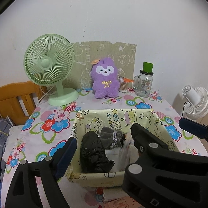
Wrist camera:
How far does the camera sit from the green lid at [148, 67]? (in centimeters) 43.2 centimeters
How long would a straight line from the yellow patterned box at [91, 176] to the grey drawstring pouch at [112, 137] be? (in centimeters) 11.1 centimeters
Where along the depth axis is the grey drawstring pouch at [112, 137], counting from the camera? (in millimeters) 207 millimeters
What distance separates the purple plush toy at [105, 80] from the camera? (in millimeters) 462 millimeters
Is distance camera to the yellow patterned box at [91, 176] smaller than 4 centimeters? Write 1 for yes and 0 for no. 0
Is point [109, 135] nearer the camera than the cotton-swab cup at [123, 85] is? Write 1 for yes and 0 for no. 1
